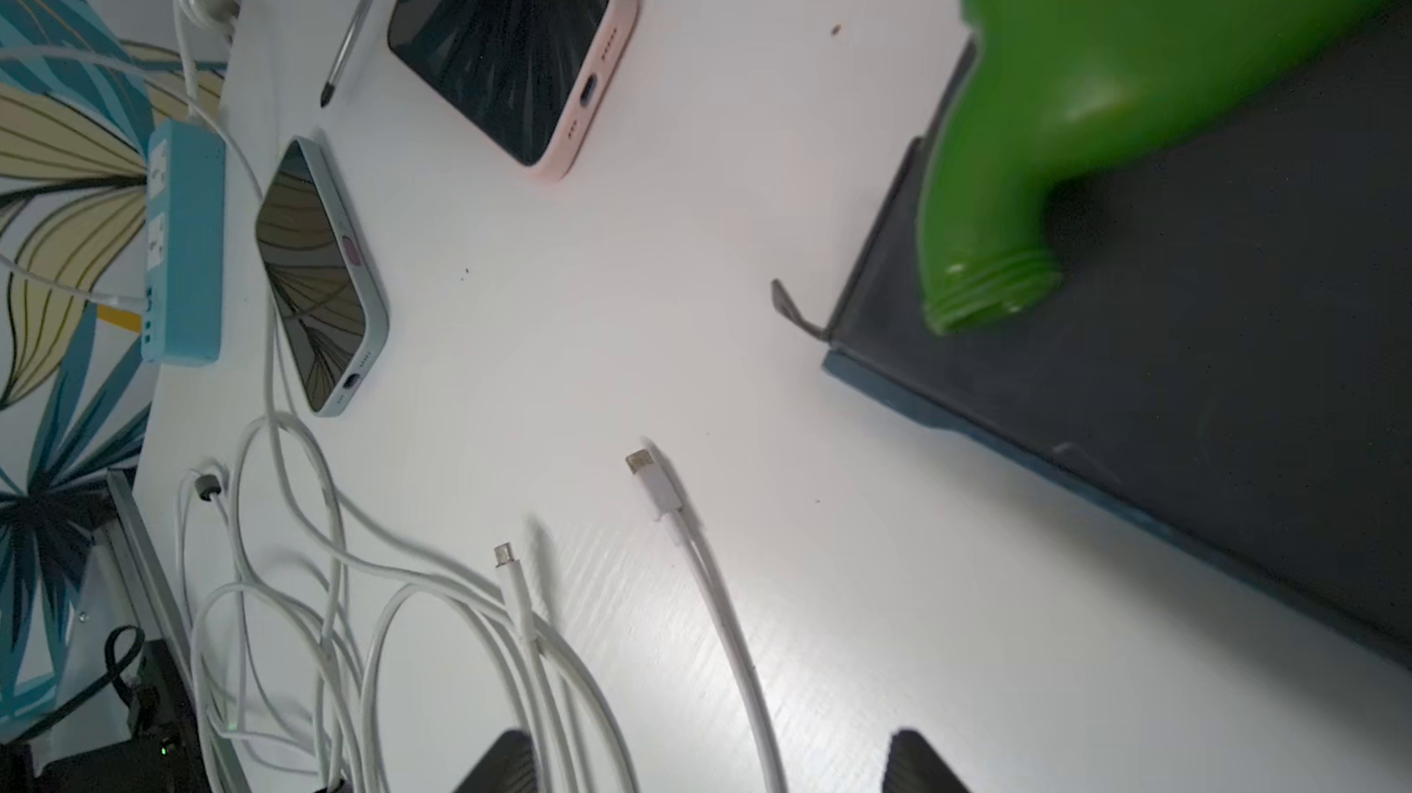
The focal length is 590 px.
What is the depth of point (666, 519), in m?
0.192
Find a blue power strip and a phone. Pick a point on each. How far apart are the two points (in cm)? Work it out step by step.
Blue power strip: at (185, 149), depth ≈ 41.6 cm
Phone: at (331, 309), depth ≈ 31.2 cm
Offset across the image ≈ 21.0 cm
Depth offset = 41.6 − 31.2 = 10.4 cm
Straight-line distance = √(offset across the image² + depth offset²) = √(21.0² + 10.4²) = 23.4 cm
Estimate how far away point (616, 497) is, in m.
0.210
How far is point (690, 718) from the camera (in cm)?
18.9
